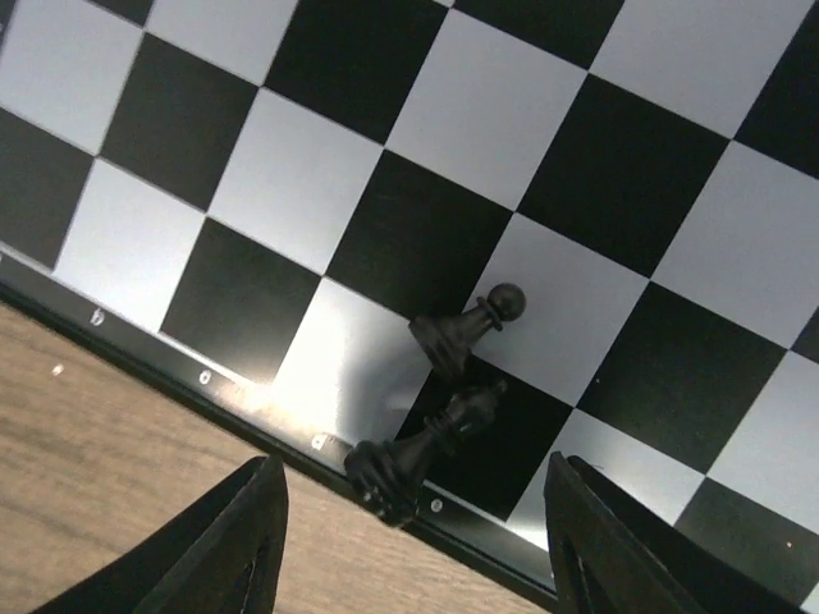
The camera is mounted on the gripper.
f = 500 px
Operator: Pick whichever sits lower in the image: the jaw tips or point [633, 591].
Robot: point [633, 591]
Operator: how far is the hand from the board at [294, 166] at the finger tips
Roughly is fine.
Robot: 0.07 m
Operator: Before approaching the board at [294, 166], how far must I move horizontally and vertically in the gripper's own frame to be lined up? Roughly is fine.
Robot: left 0.03 m; up 0.05 m
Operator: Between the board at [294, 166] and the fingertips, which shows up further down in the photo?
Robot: the fingertips
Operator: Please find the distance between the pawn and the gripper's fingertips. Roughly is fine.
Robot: 0.03 m
